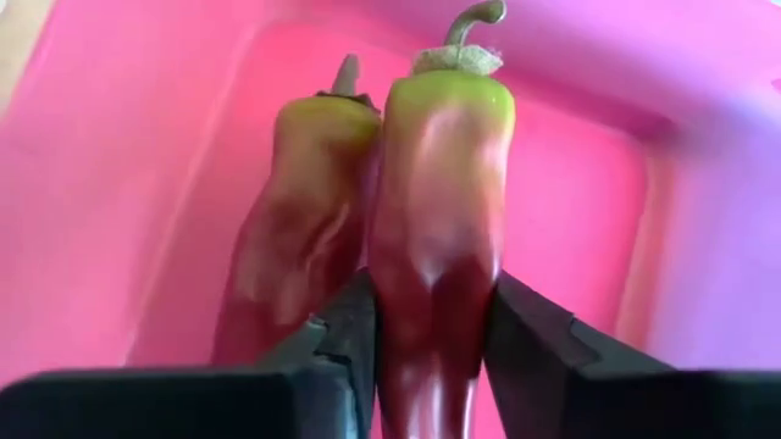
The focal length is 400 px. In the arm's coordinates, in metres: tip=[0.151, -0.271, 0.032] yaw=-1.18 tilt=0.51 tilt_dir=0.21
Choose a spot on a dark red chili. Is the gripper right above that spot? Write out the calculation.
Dark red chili: pixel (439, 207)
Going straight down, the gripper lands at: (429, 287)
Gap right in the picture ≈ -0.003 m
Gap up in the picture ≈ 0.017 m
Picture right, in the arm's axes = (cos(yaw), sin(yaw)) = (cos(-1.18), sin(-1.18)) = (0.381, -0.925)
Picture up, in the arm's axes = (-sin(yaw), cos(yaw)) = (0.925, 0.381)
Move = gap right × picture right + gap up × picture up = -0.003 × (0.381, -0.925) + 0.017 × (0.925, 0.381) = (0.015, 0.009) m
Target = tip + move = (0.151, -0.271) + (0.015, 0.009) = (0.166, -0.262) m
Length of the move = √(0.015² + 0.009²) = 0.017 m
Lined up (within 0.02 m)? 0.017 < 0.02, so yes
